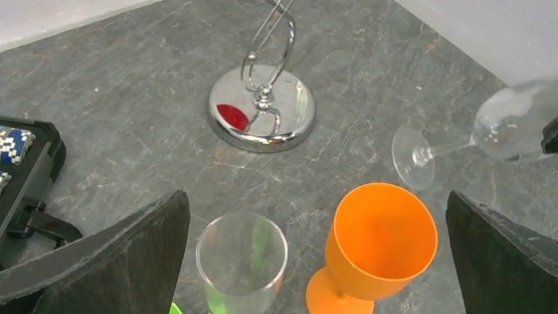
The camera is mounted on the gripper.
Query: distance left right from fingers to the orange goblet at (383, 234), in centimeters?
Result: About 5.4 cm right.
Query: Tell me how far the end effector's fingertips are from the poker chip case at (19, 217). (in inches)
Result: 15.1 in, roughly.
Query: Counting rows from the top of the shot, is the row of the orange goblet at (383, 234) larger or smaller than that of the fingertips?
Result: The row number is larger for the orange goblet at (383, 234).
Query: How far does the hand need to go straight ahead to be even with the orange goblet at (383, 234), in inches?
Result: 4.2 in forward.
